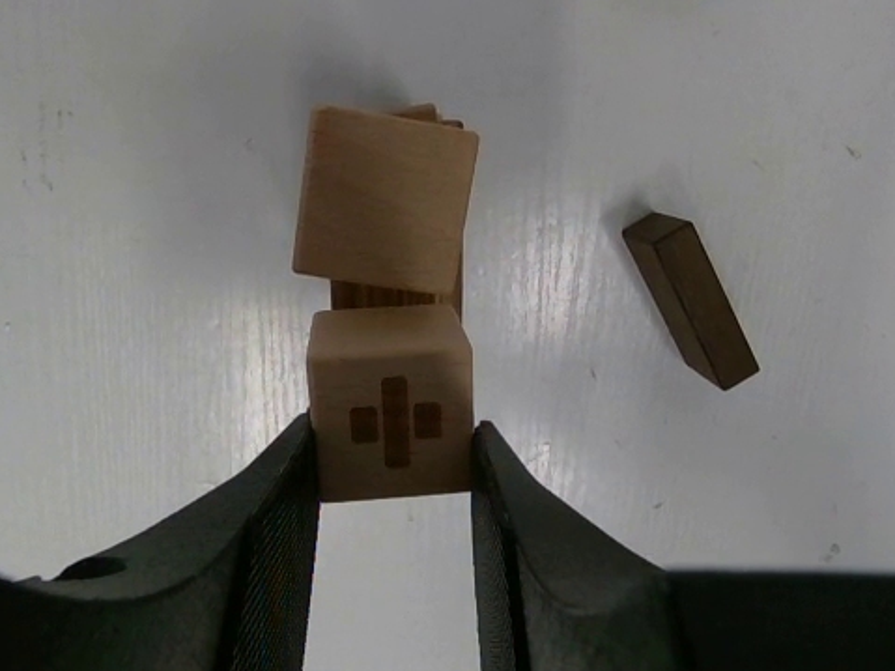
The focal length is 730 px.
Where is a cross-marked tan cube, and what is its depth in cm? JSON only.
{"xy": [391, 397], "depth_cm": 13.1}
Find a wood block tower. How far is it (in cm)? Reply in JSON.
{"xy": [385, 200], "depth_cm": 12.8}
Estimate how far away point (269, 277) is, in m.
0.249
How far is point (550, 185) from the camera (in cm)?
25.0
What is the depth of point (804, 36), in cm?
24.5
